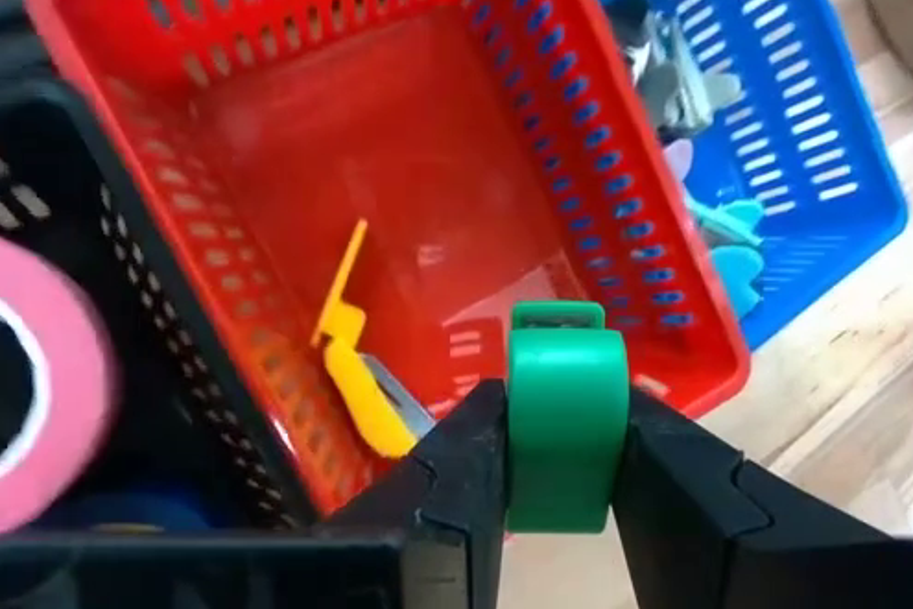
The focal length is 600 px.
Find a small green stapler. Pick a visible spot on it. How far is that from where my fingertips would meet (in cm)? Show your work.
Where the fingertips would meet: at (553, 418), depth ≈ 11.0 cm
Small green stapler: at (563, 410), depth ≈ 8.7 cm
Ahead = object depth - fingertip depth = 8.7 - 11.0 = -2.3 cm
Right of the fingertips ≈ -0.1 cm
Down from the fingertips ≈ -0.5 cm
Total distance = √(ahead² + right² + down²) = √((-2.3)² + (-0.1)² + (-0.5)²) = 2.4 cm
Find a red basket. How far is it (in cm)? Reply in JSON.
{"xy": [181, 87], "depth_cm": 16.1}
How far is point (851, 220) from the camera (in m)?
0.225
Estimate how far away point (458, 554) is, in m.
0.060
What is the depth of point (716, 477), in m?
0.069
